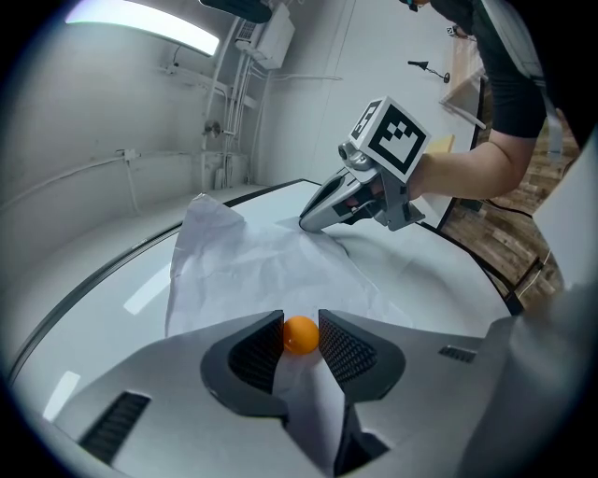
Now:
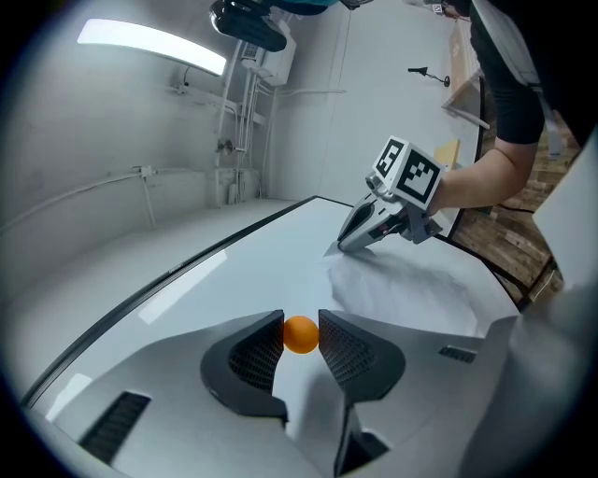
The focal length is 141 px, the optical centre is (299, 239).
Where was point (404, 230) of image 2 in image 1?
moved
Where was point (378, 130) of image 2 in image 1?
hidden
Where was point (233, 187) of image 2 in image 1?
[219, 171]
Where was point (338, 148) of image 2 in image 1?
[330, 136]
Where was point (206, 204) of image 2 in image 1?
[191, 190]
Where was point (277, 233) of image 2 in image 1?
[252, 211]
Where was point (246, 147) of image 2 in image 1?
[235, 131]
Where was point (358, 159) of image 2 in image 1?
hidden
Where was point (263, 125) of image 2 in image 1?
[253, 109]
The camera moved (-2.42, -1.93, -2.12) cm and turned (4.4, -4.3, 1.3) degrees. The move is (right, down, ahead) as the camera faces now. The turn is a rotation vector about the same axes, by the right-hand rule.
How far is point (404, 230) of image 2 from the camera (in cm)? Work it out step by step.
Match in image 1: it moved, so can't triangulate
Depth by eye ≈ 19.9 cm
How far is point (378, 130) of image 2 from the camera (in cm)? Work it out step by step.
Match in image 1: hidden, so can't triangulate
Depth by eye ≈ 141.6 cm
